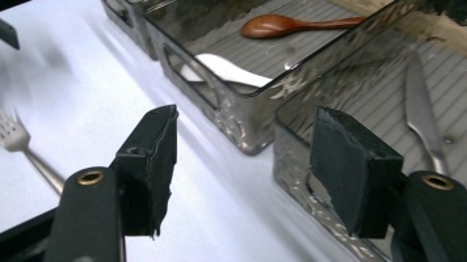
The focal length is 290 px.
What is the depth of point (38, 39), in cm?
41.1
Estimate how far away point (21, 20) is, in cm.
45.8
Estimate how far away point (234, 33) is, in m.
0.36
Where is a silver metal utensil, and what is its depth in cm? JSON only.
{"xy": [4, 127], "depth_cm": 29.7}
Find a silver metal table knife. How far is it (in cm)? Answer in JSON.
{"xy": [420, 114], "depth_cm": 24.3}
